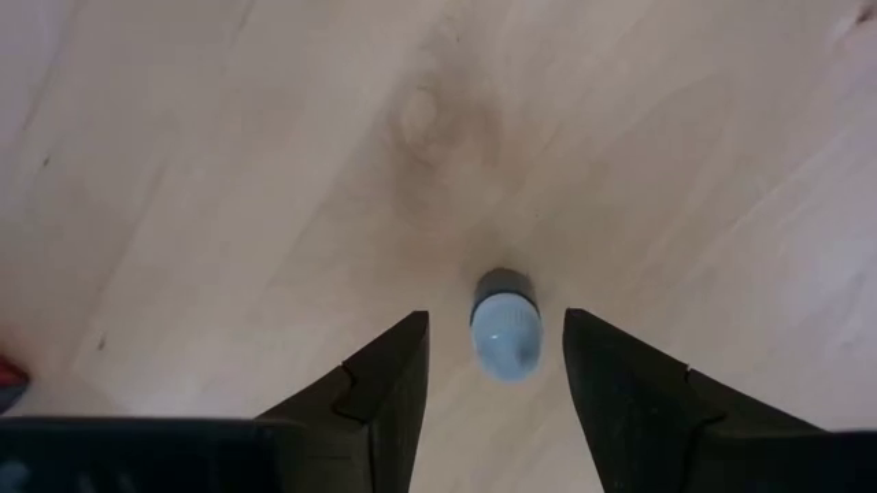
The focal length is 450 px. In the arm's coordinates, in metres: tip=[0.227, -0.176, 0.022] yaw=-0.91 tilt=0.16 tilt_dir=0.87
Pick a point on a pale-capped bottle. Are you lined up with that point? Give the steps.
Pale-capped bottle: at (506, 326)
Spot straight below the gripper: (481, 314)
Offset right in the picture: about 0.006 m
Offset up in the picture: about -0.002 m
Picture right, in the arm's axes = (cos(yaw), sin(yaw)) = (cos(-0.91), sin(-0.91)) = (0.614, -0.790)
Picture up, in the arm's axes = (-sin(yaw), cos(yaw)) = (0.790, 0.614)
Move = offset right * picture right + offset up * picture up = 0.006 * (0.614, -0.790) + (-0.002) * (0.790, 0.614) = (0.002, -0.006) m
Goal = tip + move = (0.227, -0.176) + (0.002, -0.006) = (0.229, -0.182) m
Distance to move = sqrt(0.002^2 + (-0.006)^2) = 0.006 m
Lined up (within 0.02 m)? 0.006 < 0.02, so yes
